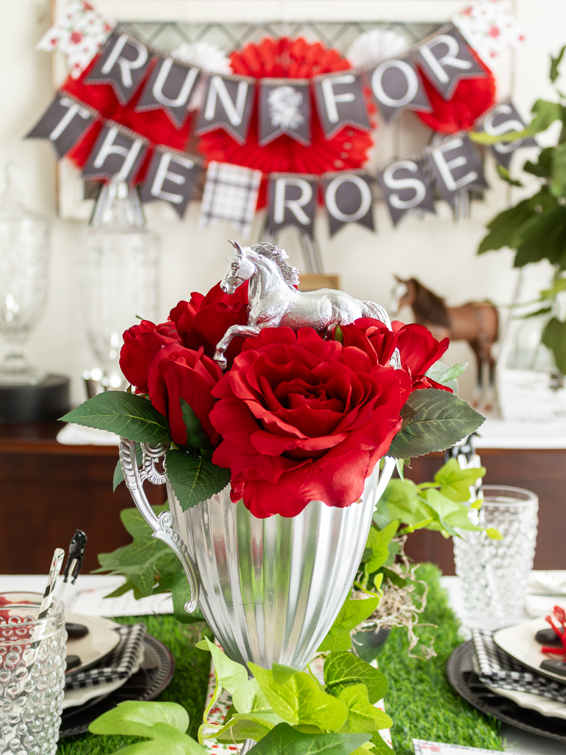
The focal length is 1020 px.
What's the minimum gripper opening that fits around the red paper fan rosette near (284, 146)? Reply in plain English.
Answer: Approximately 0.29 m.
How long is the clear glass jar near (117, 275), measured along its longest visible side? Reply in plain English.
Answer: About 0.34 m, I think.
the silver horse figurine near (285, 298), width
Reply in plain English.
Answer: Somewhere near 0.13 m.
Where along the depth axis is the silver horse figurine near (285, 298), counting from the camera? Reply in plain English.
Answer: The depth is 0.78 m.
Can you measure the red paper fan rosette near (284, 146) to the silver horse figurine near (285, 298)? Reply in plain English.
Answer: I'd say 1.02 m.
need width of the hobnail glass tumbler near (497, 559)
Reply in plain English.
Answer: About 0.08 m.
